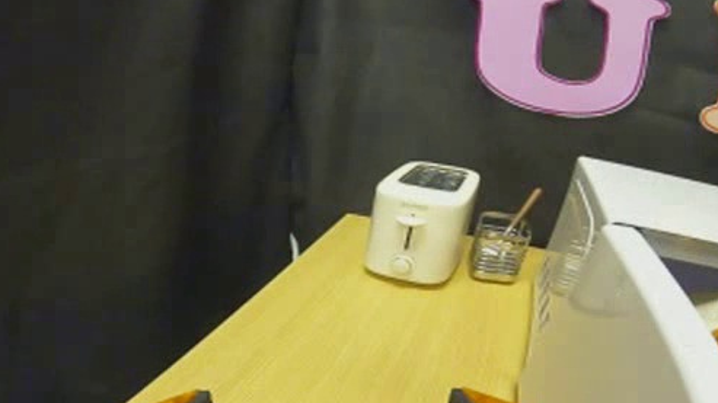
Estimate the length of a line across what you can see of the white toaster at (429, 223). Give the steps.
Physical size: about 12.8 cm
Opposite edges: (371, 211), (467, 231)
Size in pixels = sqrt((467 - 371)^2 + (231 - 211)^2) = 98 px
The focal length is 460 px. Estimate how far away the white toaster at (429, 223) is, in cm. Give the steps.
Depth = focal length * physical size / size in pixels = 460 * 12.8 / 98 = 60.1 cm
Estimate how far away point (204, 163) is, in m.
0.650
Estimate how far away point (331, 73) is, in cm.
74.3
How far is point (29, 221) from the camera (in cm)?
42.9
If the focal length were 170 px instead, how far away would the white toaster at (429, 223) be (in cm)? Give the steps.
Depth = focal length * physical size / size in pixels = 170 * 12.8 / 98 = 22.2 cm
